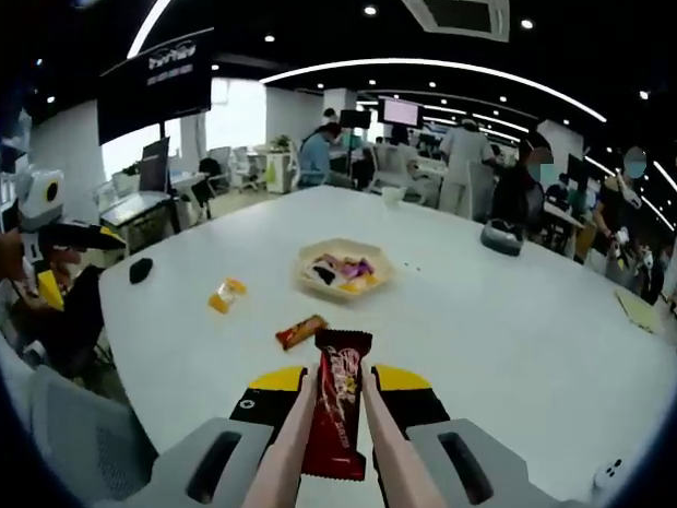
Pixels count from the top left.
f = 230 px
(1) Pick the nearer of the point at <366, 314> and the point at <246, 196>.
Solution: point at <366, 314>
(2) From where this photo was taken, how far away is the point at <352, 232> (mm)?
Solution: 707
(3) Let me know the depth of the point at <501, 388>. (in mm)
Solution: 238
(4) What's the range from the camera to the point at <398, 181> (mm)?
Solution: 2146
(5) Tell me if the point at <399, 101> is beyond 1000 mm from the camera. (yes/no)
Solution: Yes.
(6) How far is the point at <507, 339> to the point at <399, 101> (mm)?
Solution: 2853
(7) How far into the scene is the point at <507, 339>, counting from the camera (mm)?
Solution: 323
